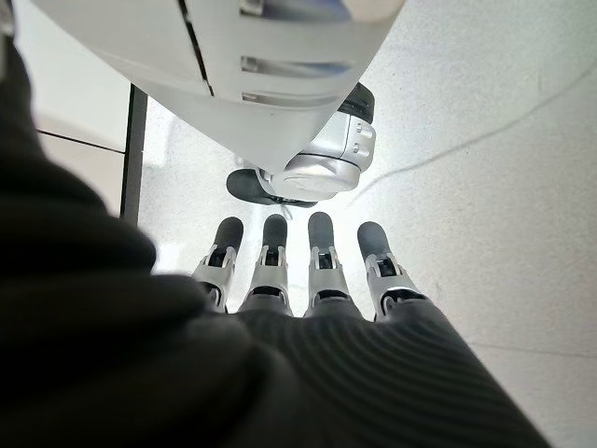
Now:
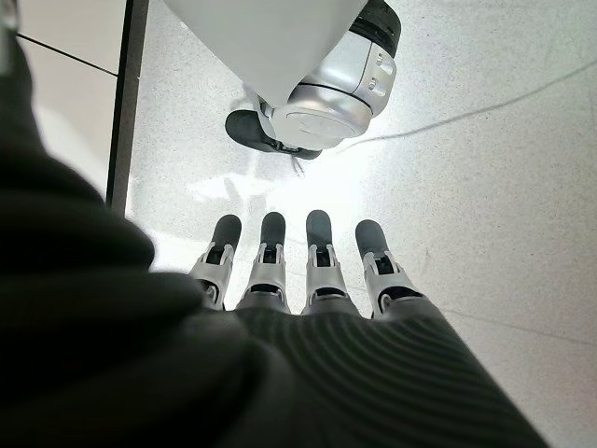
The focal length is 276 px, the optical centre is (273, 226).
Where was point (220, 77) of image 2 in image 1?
[218, 143]
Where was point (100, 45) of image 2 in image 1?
[107, 127]
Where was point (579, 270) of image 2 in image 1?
[588, 284]
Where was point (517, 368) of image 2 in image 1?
[550, 395]
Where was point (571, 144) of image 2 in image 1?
[551, 166]
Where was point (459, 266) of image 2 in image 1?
[471, 295]
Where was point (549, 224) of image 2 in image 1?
[549, 243]
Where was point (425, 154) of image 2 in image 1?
[417, 191]
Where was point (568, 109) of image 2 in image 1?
[541, 136]
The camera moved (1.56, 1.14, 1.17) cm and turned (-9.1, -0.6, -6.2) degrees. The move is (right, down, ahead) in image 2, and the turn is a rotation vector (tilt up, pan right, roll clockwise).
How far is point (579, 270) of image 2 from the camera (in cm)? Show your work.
Match in image 1: (588, 284)
Lens distortion: too large to triangulate
Estimated depth: about 54.2 cm
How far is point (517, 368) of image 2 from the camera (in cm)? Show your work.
Match in image 1: (550, 395)
Lens distortion: too large to triangulate
Estimated depth: about 60.2 cm
